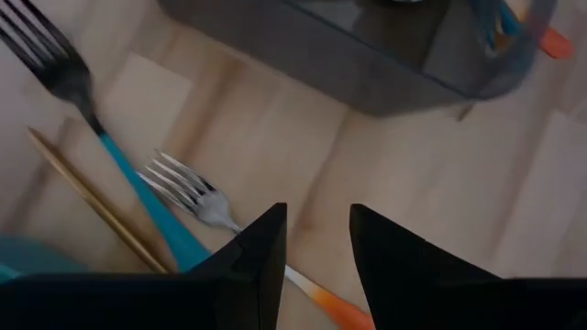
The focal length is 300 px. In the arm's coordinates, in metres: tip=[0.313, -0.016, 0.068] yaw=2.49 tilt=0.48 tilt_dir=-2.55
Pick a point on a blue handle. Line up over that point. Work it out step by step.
Blue handle: at (190, 252)
Going straight down, the gripper lands at: (292, 211)
Gap right in the picture ≈ -0.061 m
Gap up in the picture ≈ -0.024 m
Picture right, in the arm's axes = (cos(yaw), sin(yaw)) = (cos(2.49), sin(2.49)) = (-0.795, 0.606)
Picture up, in the arm's axes = (-sin(yaw), cos(yaw)) = (-0.606, -0.795)
Move = gap right * picture right + gap up * picture up = -0.061 * (-0.795, 0.606) + (-0.024) * (-0.606, -0.795) = (0.063, -0.018) m
Target = tip + move = (0.313, -0.016) + (0.063, -0.018) = (0.376, -0.034) m
Length of the move = sqrt(0.063^2 + (-0.018)^2) = 0.066 m
Lined up to begin with (within 0.02 m)? 0.066 >= 0.02, so no
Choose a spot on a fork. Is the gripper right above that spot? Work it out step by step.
Fork: at (46, 51)
Going straight down, the gripper lands at: (292, 211)
Gap right in the picture ≈ -0.141 m
Gap up in the picture ≈ 0.091 m
Picture right, in the arm's axes = (cos(yaw), sin(yaw)) = (cos(2.49), sin(2.49)) = (-0.795, 0.606)
Picture up, in the arm's axes = (-sin(yaw), cos(yaw)) = (-0.606, -0.795)
Move = gap right * picture right + gap up * picture up = -0.141 * (-0.795, 0.606) + 0.091 * (-0.606, -0.795) = (0.057, -0.158) m
Target = tip + move = (0.313, -0.016) + (0.057, -0.158) = (0.370, -0.174) m
Length of the move = sqrt(0.057^2 + (-0.158)^2) = 0.168 m
Lined up (within 0.02 m)? 0.168 >= 0.02, so no
